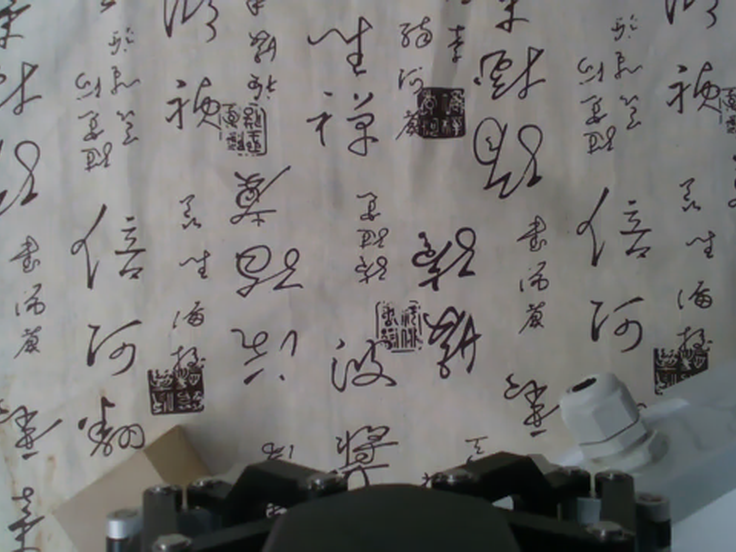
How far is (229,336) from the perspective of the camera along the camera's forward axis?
16.13 inches

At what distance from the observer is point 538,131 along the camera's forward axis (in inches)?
15.94

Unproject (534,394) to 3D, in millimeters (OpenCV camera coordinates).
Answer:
(98, 70, 403)

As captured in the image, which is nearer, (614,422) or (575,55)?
(614,422)

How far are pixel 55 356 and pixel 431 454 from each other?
22.6cm

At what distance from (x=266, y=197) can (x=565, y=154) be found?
7.02 inches

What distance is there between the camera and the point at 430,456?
40.7cm

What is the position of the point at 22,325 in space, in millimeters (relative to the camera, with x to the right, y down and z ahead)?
(-201, 29, 416)

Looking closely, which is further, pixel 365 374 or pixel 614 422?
pixel 365 374

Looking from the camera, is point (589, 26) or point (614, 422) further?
point (589, 26)

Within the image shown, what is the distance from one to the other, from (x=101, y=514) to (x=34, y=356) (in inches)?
4.36

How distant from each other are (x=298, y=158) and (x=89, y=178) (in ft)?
0.399

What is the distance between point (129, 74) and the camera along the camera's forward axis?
0.413m

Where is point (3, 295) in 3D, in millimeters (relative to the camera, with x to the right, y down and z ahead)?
(-211, 11, 416)

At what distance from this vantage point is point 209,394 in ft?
1.355

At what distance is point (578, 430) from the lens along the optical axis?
9.92 inches

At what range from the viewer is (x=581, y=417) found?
0.815 ft

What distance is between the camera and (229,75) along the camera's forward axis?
1.350 feet

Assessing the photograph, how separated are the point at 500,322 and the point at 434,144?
4.42 inches

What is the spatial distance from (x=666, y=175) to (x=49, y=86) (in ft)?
1.200

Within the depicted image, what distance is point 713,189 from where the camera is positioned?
0.402 metres
